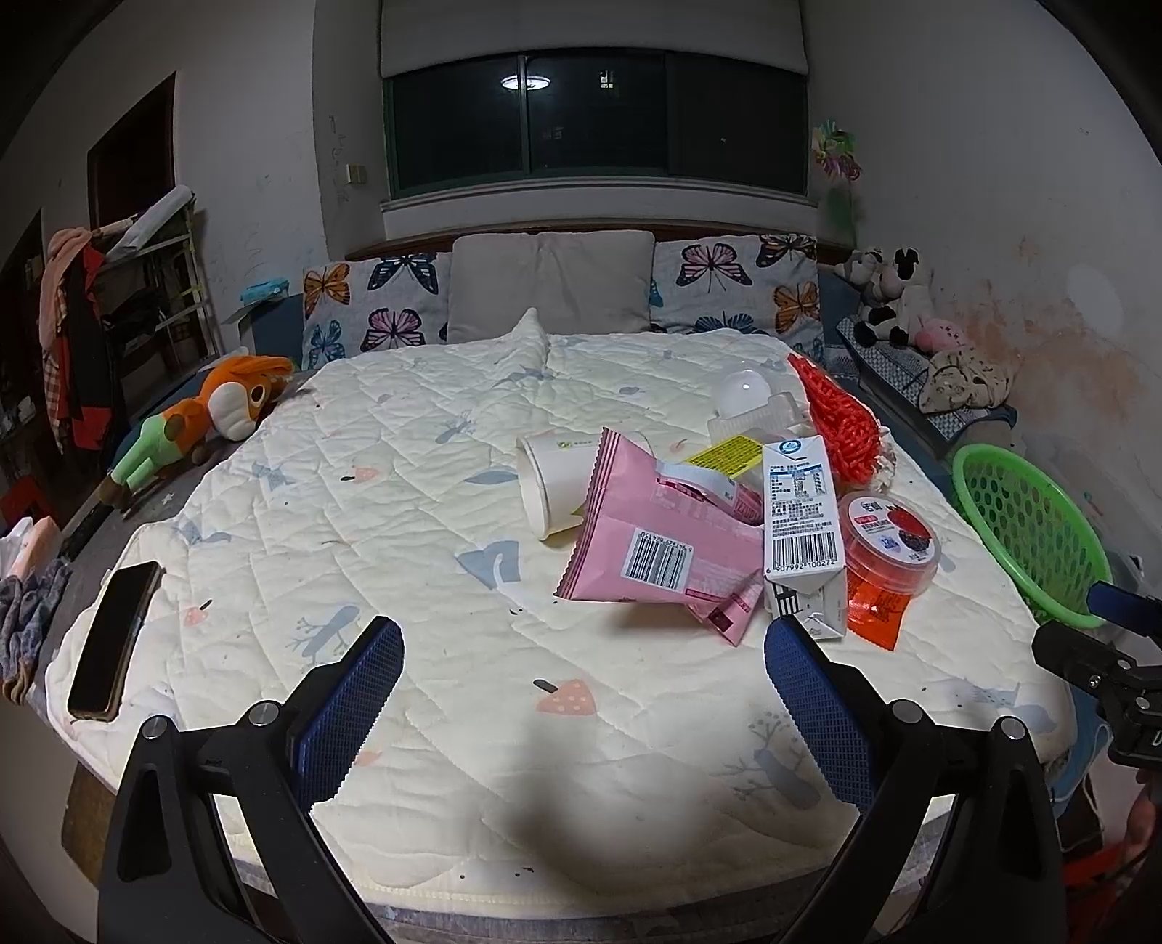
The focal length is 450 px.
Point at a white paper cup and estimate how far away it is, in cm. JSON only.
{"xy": [554, 463], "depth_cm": 27.7}
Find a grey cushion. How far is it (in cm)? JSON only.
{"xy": [587, 283], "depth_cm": 113.8}
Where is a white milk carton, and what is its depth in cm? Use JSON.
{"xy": [805, 562], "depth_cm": 18.9}
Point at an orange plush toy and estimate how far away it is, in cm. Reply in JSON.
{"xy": [240, 388], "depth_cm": 44.9}
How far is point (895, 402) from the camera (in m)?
1.063
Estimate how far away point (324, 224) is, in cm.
121.1
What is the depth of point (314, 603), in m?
0.261
